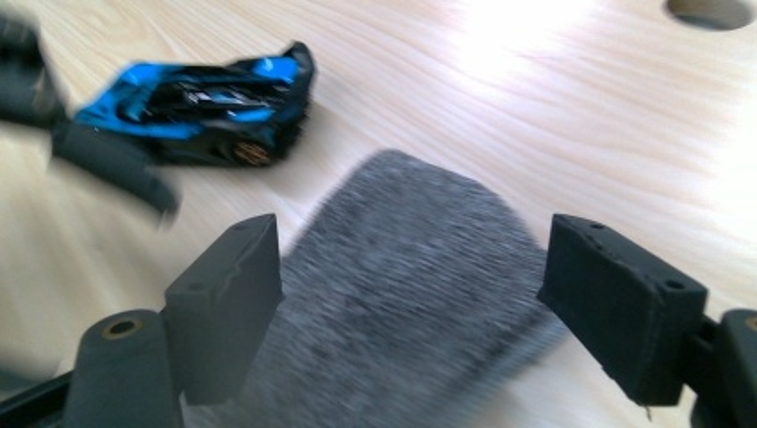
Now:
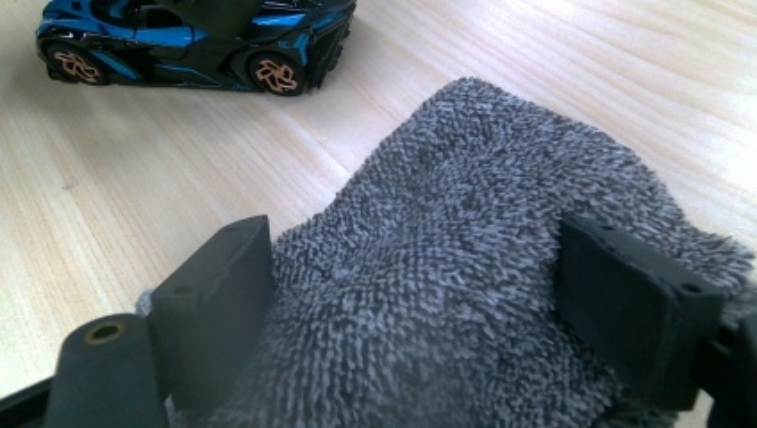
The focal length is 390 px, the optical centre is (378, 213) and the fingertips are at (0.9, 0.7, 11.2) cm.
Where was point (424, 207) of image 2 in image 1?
[354, 246]
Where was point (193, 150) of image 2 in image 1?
[191, 212]
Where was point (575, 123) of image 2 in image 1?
[457, 179]
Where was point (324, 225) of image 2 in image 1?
[285, 263]
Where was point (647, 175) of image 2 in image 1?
[506, 212]
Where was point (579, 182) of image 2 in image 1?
[453, 220]
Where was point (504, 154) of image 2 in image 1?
[408, 204]
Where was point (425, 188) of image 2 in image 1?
[356, 232]
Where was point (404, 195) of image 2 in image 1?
[339, 238]
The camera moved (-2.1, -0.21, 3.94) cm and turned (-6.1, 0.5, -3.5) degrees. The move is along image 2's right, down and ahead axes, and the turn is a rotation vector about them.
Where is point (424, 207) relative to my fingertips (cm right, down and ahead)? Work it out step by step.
Match in image 1: (354, 246)
Lens distortion: small
With the camera's turn undone = (354, 246) rotated by (6.1, -0.5, 3.5) degrees = (350, 203)
Shift in x = 350 - 424 = -74 px
Pixels from centre = 350 - 378 = -28 px
Depth = (focal length * move right - pixels from centre * move ahead) / shift = (390 * (-2.1) - (-28) * 3.94) / (-74) = (-819 - (-110.32)) / (-74) = -708.68 / (-74) = 9.6 cm
Right of the camera = (x - centre x) * depth / focal length = (424 - 378) * 9.6 / 390 = 1.1 cm
Down from the camera = (y - centre y) * depth / focal length = (207 - 213) * 9.6 / 390 = -0.1 cm
Offset = (right, down, depth) - fingertips = (1.1, -0.1, 9.6) - (0.9, 0.7, 11.2) = (0.2, -0.8, -1.6) cm
Between the fingers? maybe
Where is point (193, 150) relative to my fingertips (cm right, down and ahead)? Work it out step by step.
Match in image 1: (191, 212)
Lens distortion: small
With the camera's turn undone = (191, 212) rotated by (6.1, -0.5, 3.5) degrees = (187, 159)
Shift in y = 159 - 150 = 9 px, too small to triangulate
Depth ~ 15.2 cm
Right of the camera = (x - centre x) * depth / focal length = (193 - 378) * 15.2 / 390 = -7.2 cm
Down from the camera = (y - centre y) * depth / focal length = (150 - 213) * 15.2 / 390 = -2.5 cm
Offset = (right, down, depth) - fingertips = (-7.2, -2.5, 15.2) - (0.9, 0.7, 11.2) = (-8.1, -3.2, 4.0) cm
Between the fingers? no
